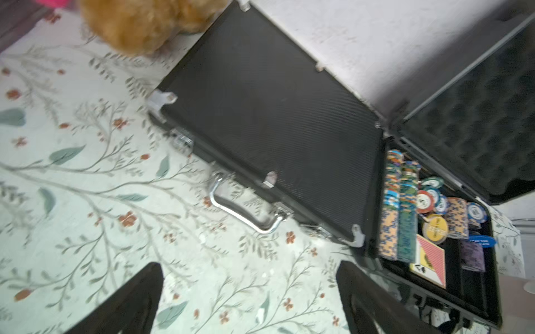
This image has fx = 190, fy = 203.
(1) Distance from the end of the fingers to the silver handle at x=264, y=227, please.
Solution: ~0.161 m
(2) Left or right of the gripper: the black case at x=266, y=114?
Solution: right
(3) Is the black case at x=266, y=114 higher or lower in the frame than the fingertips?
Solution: higher
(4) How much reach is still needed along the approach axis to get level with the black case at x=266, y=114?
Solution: ~0.165 m
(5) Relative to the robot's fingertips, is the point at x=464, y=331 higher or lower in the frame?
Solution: lower
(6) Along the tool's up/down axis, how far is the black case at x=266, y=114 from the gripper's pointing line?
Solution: up 0.038 m
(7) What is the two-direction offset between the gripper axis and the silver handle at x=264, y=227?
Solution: right 0.014 m, down 0.097 m
